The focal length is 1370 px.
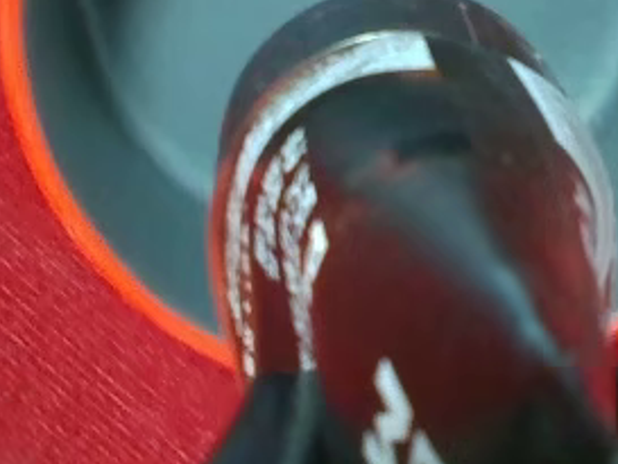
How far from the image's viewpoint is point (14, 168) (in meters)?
0.316

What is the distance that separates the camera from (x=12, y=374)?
33.4 centimetres

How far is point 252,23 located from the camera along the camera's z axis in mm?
307

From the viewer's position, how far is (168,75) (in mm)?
309

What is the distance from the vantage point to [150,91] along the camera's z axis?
0.309 m

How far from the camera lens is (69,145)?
0.257 m

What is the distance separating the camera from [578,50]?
0.315m

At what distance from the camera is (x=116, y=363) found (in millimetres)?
335

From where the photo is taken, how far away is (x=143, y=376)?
33.7 cm
